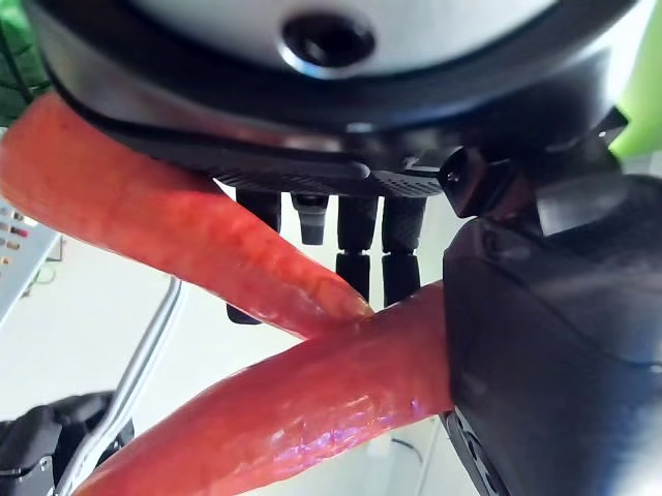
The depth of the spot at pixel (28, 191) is 7.7 centimetres.
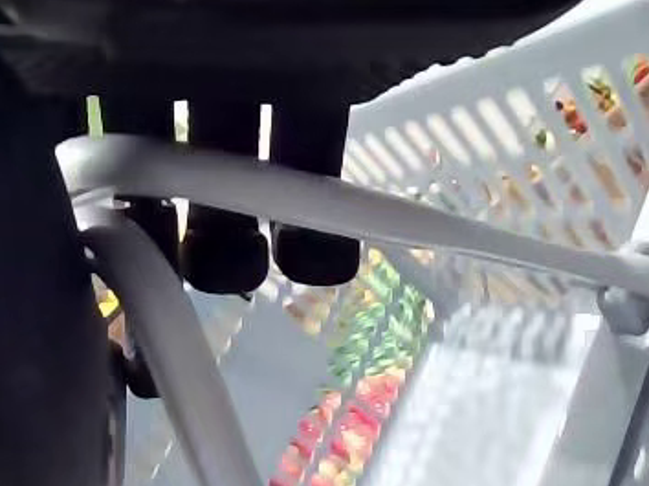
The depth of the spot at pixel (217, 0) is 5.2 centimetres.
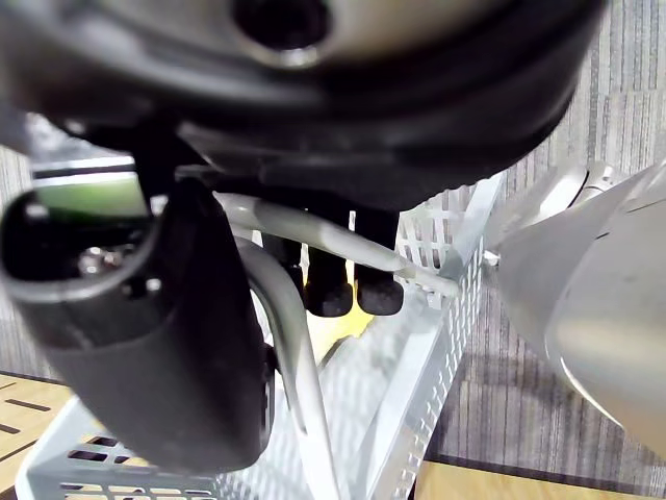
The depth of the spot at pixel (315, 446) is 10.4 centimetres.
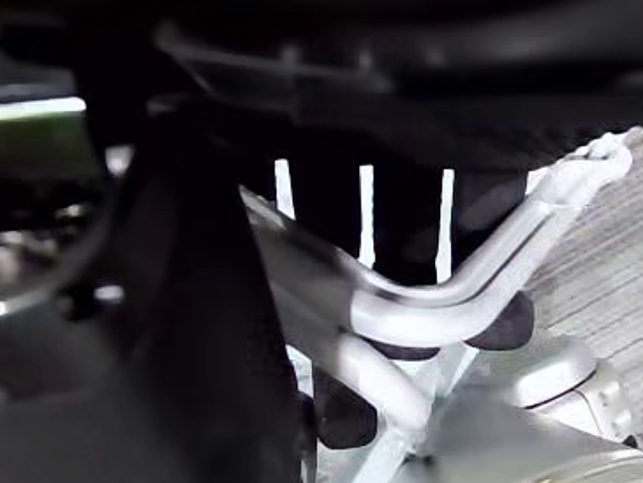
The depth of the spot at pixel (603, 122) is 5.9 centimetres.
